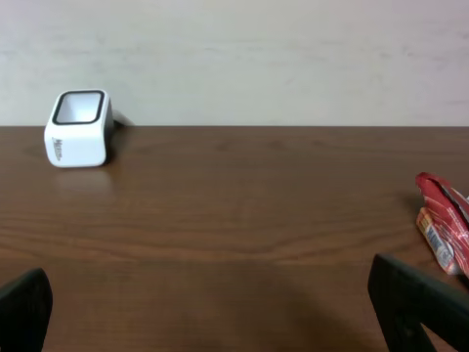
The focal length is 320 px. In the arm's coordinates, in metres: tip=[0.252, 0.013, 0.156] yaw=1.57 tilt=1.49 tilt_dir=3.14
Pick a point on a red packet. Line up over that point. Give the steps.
Red packet: at (444, 220)
Going straight down, the gripper lands: below the picture
Offset right in the picture: about 0.238 m
Offset up in the picture: about 0.183 m
Picture right, in the arm's axes = (cos(yaw), sin(yaw)) = (cos(1.57), sin(1.57)) = (0.001, 1.000)
Picture up, in the arm's axes = (-sin(yaw), cos(yaw)) = (-1.000, 0.001)
Move = offset right * picture right + offset up * picture up = 0.238 * (0.001, 1.000) + 0.183 * (-1.000, 0.001) = (-0.183, 0.238) m
Goal = tip + move = (0.252, 0.013) + (-0.183, 0.238) = (0.069, 0.251) m
Distance to move = sqrt((-0.183)^2 + 0.238^2) = 0.300 m
Lined up already (within 0.02 m)? 0.300 >= 0.02, so no
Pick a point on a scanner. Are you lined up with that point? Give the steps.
Scanner: at (79, 129)
Going straight down, the gripper lands: below the picture
Offset right in the picture: about -0.178 m
Offset up in the picture: about 0.362 m
Picture right, in the arm's axes = (cos(yaw), sin(yaw)) = (cos(1.57), sin(1.57)) = (0.001, 1.000)
Picture up, in the arm's axes = (-sin(yaw), cos(yaw)) = (-1.000, 0.001)
Move = offset right * picture right + offset up * picture up = -0.178 * (0.001, 1.000) + 0.362 * (-1.000, 0.001) = (-0.362, -0.178) m
Goal = tip + move = (0.252, 0.013) + (-0.362, -0.178) = (-0.110, -0.165) m
Distance to move = sqrt((-0.362)^2 + (-0.178)^2) = 0.403 m
Lined up (within 0.02 m)? 0.403 >= 0.02, so no
